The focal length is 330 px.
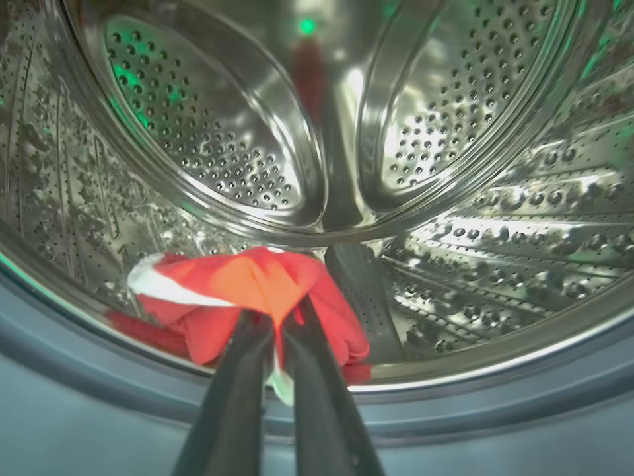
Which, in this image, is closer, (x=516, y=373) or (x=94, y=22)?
(x=516, y=373)

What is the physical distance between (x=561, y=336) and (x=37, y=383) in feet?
0.80

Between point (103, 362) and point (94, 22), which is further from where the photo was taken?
point (94, 22)

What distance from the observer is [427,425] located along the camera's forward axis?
0.18 metres

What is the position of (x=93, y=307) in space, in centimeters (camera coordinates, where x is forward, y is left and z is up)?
(15.7, 11.7, -3.7)

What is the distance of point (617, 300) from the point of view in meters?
0.16

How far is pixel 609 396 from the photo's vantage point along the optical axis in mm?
146

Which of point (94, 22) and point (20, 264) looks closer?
point (20, 264)

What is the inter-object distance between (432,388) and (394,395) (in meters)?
0.02

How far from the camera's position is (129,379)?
0.15 metres

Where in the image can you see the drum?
[482, 199]

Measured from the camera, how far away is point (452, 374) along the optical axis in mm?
190

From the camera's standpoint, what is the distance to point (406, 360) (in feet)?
0.69

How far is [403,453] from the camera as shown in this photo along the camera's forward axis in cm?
17.1

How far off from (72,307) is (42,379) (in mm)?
35

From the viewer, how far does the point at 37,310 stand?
5.24 inches

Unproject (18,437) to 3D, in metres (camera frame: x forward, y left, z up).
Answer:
(0.108, 0.113, -0.077)

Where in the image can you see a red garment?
(250, 283)

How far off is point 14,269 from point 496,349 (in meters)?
0.24
